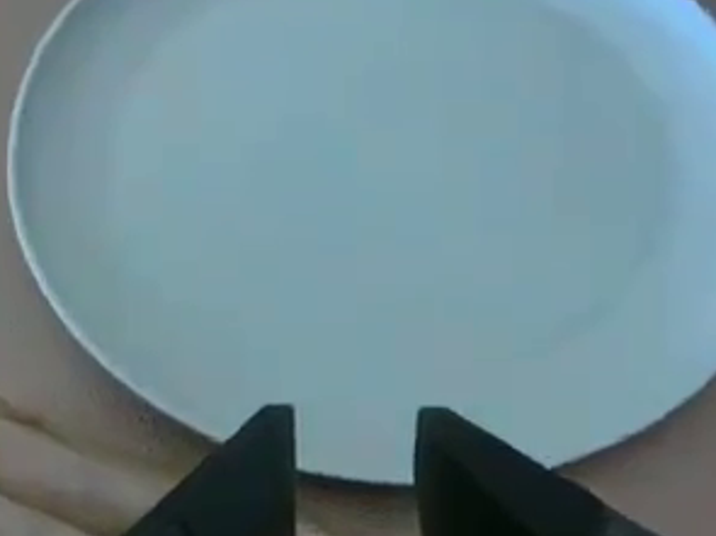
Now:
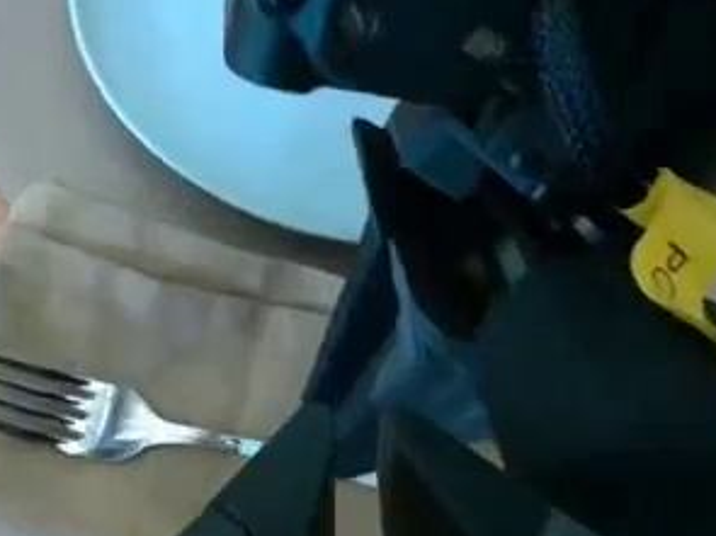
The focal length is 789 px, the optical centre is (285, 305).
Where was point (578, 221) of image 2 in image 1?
moved
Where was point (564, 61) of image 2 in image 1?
moved
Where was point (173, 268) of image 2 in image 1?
[127, 520]
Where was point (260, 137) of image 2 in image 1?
[235, 336]
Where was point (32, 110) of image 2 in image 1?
out of view
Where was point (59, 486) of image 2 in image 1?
out of view
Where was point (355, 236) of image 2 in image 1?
[355, 466]
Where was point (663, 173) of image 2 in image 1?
moved
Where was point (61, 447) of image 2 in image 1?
out of view
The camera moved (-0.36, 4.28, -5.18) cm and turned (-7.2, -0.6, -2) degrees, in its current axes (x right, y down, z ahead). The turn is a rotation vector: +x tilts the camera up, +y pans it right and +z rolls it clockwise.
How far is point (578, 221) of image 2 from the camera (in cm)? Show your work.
Match in image 1: it moved, so can't triangulate
Depth ≈ 12.4 cm
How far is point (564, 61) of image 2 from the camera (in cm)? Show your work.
Match in image 1: it moved, so can't triangulate
Depth ≈ 12.3 cm
